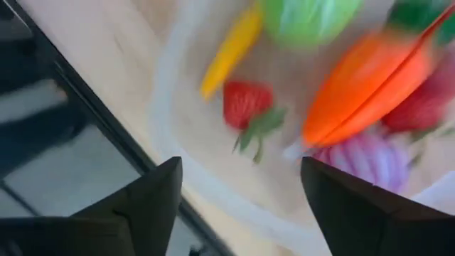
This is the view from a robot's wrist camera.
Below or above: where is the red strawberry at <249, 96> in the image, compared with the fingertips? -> Above
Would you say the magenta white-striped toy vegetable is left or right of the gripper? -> Right
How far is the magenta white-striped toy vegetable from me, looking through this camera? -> About 0.141 m
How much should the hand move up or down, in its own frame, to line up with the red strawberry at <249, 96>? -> 0.024 m up
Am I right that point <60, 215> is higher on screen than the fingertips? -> No
